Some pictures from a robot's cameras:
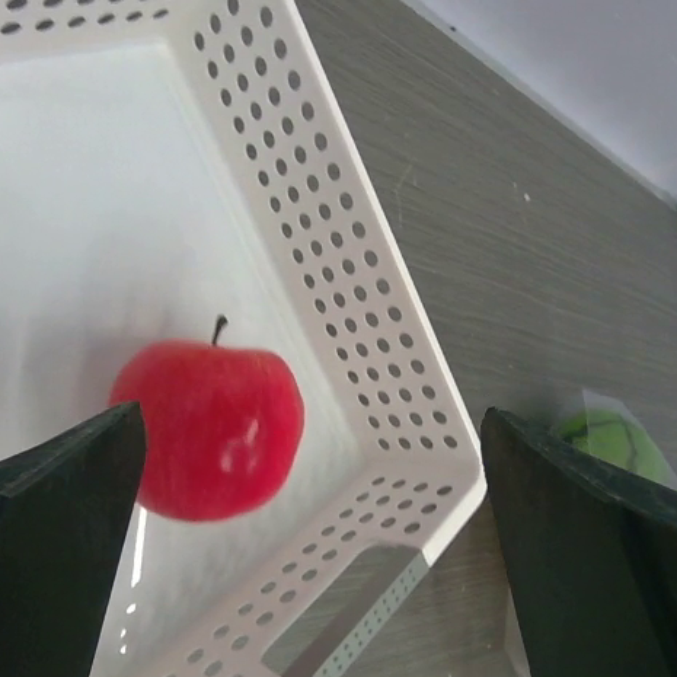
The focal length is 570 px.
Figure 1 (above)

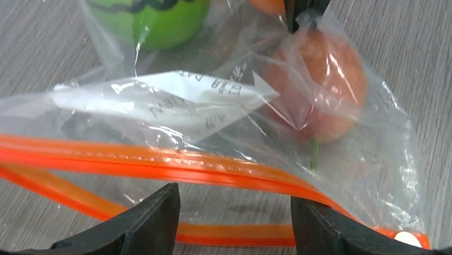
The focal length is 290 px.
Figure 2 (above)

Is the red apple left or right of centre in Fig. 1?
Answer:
left
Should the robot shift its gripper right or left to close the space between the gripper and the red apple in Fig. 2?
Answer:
right
